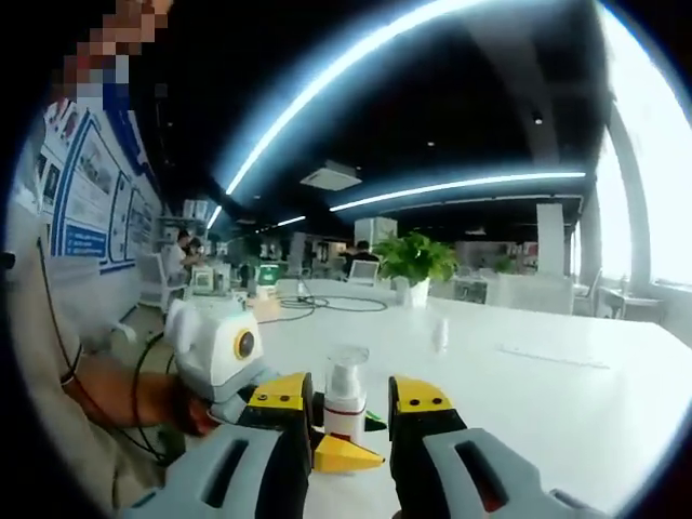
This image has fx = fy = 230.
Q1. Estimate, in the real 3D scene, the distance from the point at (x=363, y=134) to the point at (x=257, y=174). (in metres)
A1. 2.295 metres

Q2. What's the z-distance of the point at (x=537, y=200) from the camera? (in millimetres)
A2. 3389 millimetres

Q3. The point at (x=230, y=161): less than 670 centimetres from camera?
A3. yes

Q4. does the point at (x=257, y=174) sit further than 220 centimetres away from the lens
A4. yes

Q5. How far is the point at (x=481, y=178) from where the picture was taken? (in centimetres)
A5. 318.9 centimetres

